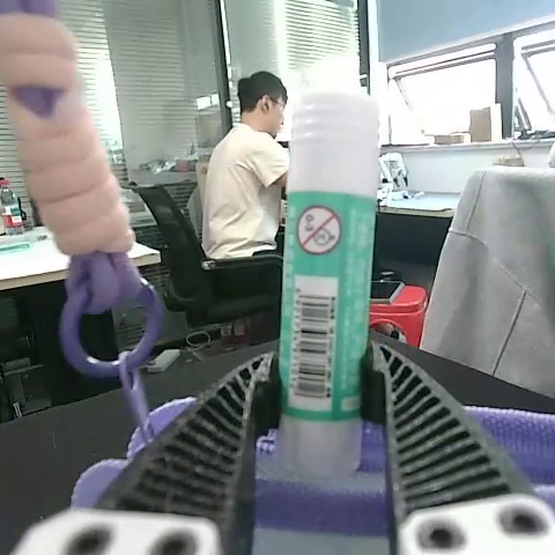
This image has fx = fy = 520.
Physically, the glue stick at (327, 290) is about 9 centimetres in length.
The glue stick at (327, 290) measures 2 centimetres across.
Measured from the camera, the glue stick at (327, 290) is 12 centimetres away.
